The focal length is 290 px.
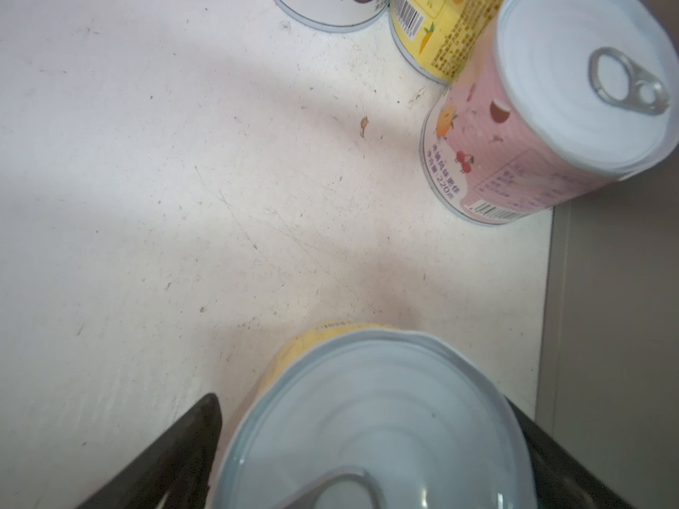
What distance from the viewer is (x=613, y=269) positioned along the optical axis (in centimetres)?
11.8

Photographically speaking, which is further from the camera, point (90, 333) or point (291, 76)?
point (291, 76)

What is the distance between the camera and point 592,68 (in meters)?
0.09

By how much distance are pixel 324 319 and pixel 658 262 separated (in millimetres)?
132

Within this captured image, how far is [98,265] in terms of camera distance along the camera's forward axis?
0.12m

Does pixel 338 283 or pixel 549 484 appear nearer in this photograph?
pixel 549 484

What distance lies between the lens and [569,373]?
126mm

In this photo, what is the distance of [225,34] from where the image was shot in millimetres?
142

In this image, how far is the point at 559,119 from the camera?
90 millimetres

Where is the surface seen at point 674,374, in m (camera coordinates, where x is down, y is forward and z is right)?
(0.037, 0.091, 0.112)

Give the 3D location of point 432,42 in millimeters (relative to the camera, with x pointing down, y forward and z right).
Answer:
(-99, 139, 47)

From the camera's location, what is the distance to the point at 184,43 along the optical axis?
13.8 centimetres

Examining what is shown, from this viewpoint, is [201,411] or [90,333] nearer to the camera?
[201,411]

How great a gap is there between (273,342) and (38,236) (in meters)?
0.10

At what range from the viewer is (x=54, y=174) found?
0.400 feet

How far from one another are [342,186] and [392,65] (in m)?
0.07
